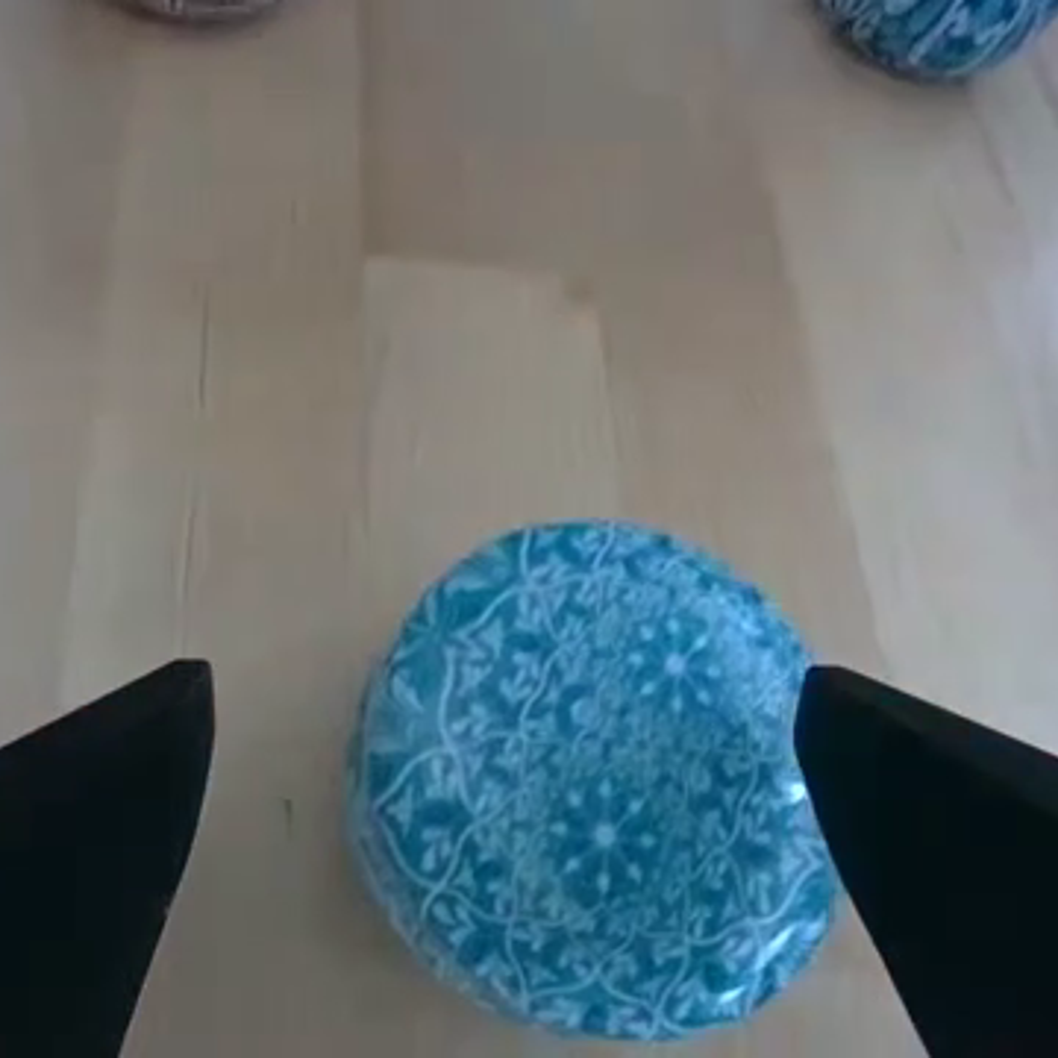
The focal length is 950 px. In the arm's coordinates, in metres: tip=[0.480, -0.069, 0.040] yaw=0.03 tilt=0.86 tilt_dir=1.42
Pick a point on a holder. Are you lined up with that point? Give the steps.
Holder: at (598, 780)
Going straight down, the gripper lands at: (473, 736)
Gap right in the picture ≈ 0.016 m
Gap up in the picture ≈ -0.005 m
Picture right, in the arm's axes = (cos(yaw), sin(yaw)) = (cos(0.03), sin(0.03)) = (1.000, 0.030)
Picture up, in the arm's axes = (-sin(yaw), cos(yaw)) = (-0.030, 1.000)
Move = gap right * picture right + gap up * picture up = 0.016 * (1.000, 0.030) + (-0.005) * (-0.030, 1.000) = (0.016, -0.005) m
Goal = tip + move = (0.480, -0.069) + (0.016, -0.005) = (0.496, -0.074) m
Distance to move = sqrt(0.016^2 + (-0.005)^2) = 0.017 m
Lined up (within 0.02 m)? 0.017 < 0.02, so yes
